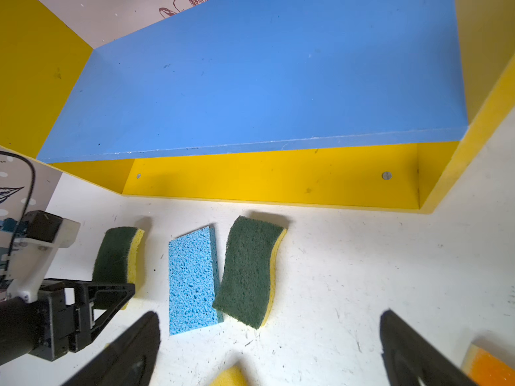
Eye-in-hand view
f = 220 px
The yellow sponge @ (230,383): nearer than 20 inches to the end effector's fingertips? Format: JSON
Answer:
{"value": true}
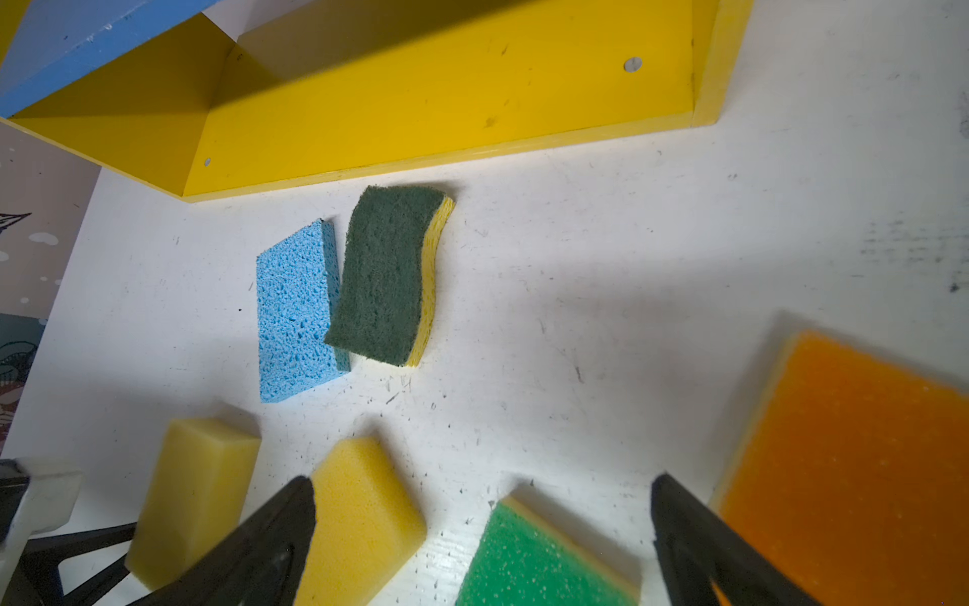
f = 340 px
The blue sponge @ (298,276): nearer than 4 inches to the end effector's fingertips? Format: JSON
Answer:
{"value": false}
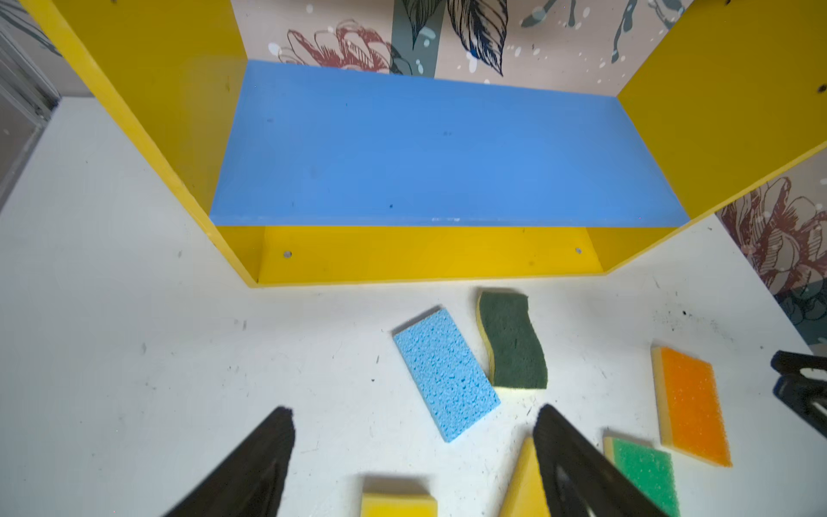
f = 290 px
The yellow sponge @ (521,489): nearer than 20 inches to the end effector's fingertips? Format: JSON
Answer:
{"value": true}
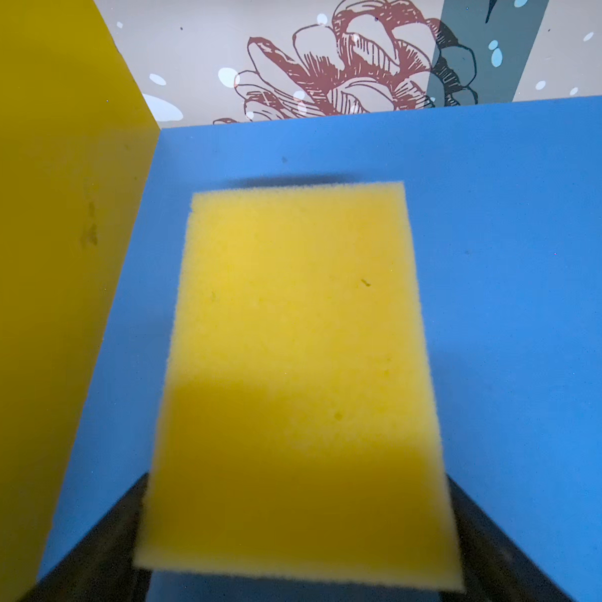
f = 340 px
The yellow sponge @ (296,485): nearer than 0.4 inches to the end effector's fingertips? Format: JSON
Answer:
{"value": false}
